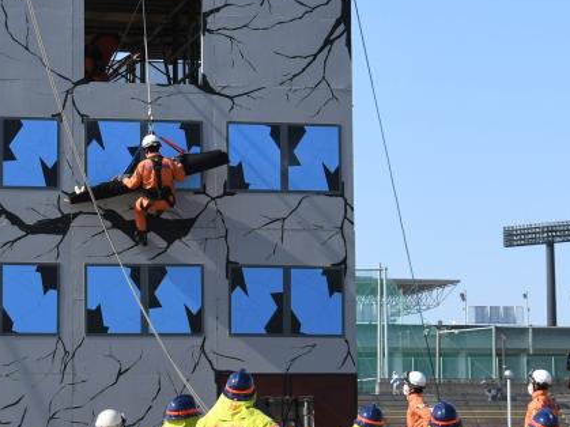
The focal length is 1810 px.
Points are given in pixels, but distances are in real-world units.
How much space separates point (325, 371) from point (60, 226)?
5.41m

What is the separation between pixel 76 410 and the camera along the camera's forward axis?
31064mm

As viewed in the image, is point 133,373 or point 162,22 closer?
point 133,373

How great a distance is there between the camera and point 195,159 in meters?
31.2

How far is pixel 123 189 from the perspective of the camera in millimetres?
31016

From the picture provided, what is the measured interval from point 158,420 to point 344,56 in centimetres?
743

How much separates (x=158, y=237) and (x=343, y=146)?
391cm

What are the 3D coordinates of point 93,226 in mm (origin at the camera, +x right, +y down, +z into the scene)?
(-3339, 226, 31428)

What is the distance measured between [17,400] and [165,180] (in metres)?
4.52

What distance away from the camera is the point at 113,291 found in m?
31.5

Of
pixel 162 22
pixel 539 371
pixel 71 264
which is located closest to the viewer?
pixel 539 371

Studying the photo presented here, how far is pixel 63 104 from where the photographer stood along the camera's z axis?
31.5 metres

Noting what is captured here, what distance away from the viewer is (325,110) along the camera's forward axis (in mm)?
32834

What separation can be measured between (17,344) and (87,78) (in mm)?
6565

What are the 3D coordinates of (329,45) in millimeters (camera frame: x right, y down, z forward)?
(821, -3071, 33012)

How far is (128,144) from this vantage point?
104 feet

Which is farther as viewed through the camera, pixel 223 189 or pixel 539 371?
pixel 223 189

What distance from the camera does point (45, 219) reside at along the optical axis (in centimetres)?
3131

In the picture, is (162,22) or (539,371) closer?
(539,371)

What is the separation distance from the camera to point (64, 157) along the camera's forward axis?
104ft

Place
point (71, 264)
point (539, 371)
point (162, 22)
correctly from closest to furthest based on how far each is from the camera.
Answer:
point (539, 371)
point (71, 264)
point (162, 22)

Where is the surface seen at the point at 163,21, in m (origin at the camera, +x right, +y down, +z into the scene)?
(-2.50, -3.98, 37.26)

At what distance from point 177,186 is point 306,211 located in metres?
2.48
